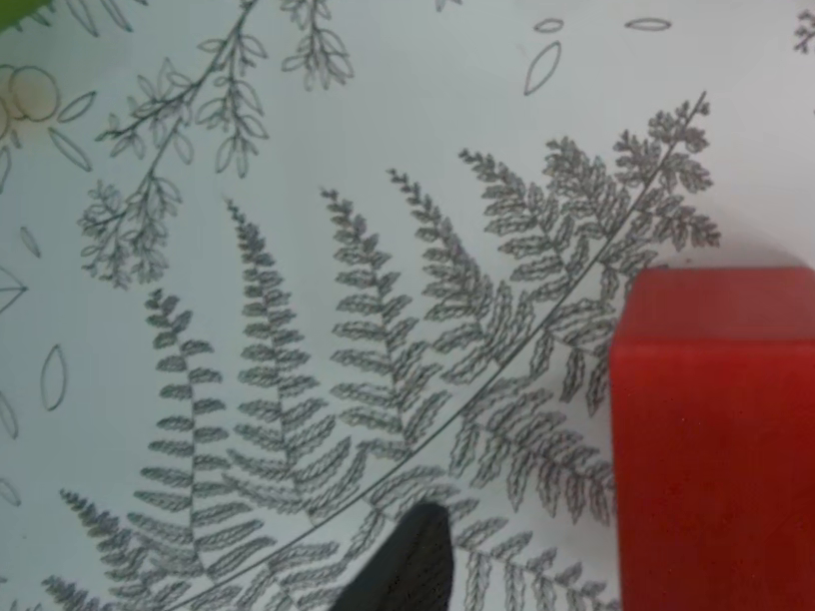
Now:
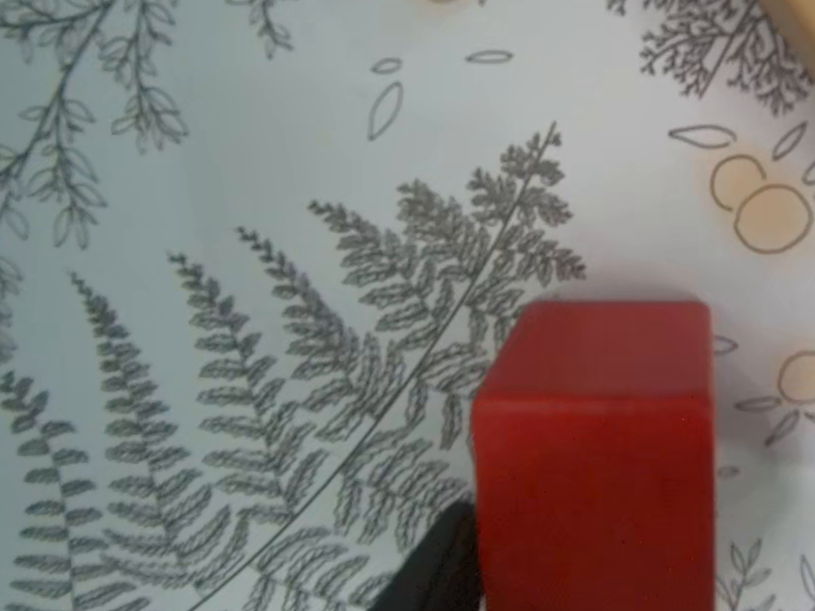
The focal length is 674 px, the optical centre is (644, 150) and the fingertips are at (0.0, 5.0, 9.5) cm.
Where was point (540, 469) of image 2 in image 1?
[674, 417]
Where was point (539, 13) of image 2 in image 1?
out of view
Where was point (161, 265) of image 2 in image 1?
[313, 198]
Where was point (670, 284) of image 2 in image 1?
[802, 258]
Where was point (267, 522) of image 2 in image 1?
[384, 457]
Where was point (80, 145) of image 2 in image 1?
[250, 78]
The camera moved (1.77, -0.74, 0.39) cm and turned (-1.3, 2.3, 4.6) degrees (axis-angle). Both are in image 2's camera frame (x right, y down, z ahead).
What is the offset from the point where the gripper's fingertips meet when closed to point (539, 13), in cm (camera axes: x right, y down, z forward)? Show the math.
Match in image 1: out of view, so can't triangulate
Depth by eye ≈ 9.7 cm
Right of the camera ≈ -1.5 cm
Down from the camera ≈ -1.8 cm
Offset = (right, down, depth) - fingertips = (-1.5, -1.8, 9.7) - (0.0, 5.0, 9.5) = (-1.5, -6.8, 0.2) cm
Between the fingers? no
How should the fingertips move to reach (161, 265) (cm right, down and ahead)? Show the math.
Match in image 1: (313, 198)
Lens distortion: small
Without the rotation = (313, 198) rotated by (1.3, -2.3, -4.6) degrees = (284, 211)
Shift in x = 284 - 161 = 123 px
Pixels from centre = 284 - 644 = -360 px
Depth = (focal length × move right - pixels from centre × move ahead) / shift = (674 × 1.77 - (-360) × 0.39) / 123 = (1192.98 - (-140.4)) / 123 = 1333.38 / 123 = 10.8 cm
Right of the camera ≈ -7.8 cm
Down from the camera ≈ 1.7 cm
Offset = (right, down, depth) - fingertips = (-7.8, 1.7, 10.8) - (0.0, 5.0, 9.5) = (-7.8, -3.3, 1.3) cm
Between the fingers? no
